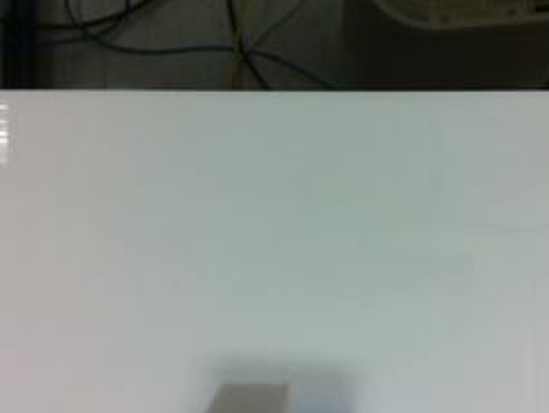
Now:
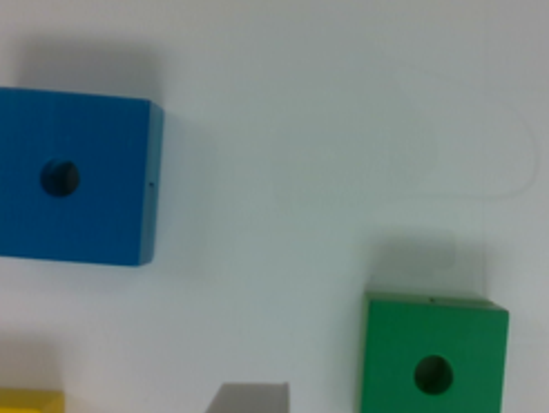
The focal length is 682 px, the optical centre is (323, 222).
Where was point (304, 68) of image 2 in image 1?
[493, 388]
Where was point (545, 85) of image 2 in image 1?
out of view
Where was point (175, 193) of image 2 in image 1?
out of view
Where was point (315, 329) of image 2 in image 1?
out of view
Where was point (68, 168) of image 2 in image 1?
out of view
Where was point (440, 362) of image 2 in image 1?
out of view
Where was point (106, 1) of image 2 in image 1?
[300, 328]
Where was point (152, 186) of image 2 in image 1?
out of view
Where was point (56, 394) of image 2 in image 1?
out of view
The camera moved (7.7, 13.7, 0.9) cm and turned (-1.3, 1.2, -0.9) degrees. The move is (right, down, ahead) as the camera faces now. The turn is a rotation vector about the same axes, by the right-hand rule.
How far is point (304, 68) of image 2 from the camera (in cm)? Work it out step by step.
In image 1: (493, 388)
Lens distortion: small
Corrected for the turn = (493, 388) rotated by (1.3, -1.2, 0.9) degrees = (475, 373)
Parallax in y = 373 − 68 = 305 px
Pixels from centre = 373 − 222 = 151 px
Depth = (focal length × move down − pixels from centre × move ahead) ÷ parallax = (682 × 13.7 − 151 × 0.9) ÷ 305 = (9343.4 − 135.9) ÷ 305 = 9207.5 ÷ 305 = 30.2 cm
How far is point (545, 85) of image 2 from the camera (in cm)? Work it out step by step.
In image 1: out of view, so can't triangulate
Depth ≈ 30.4 cm
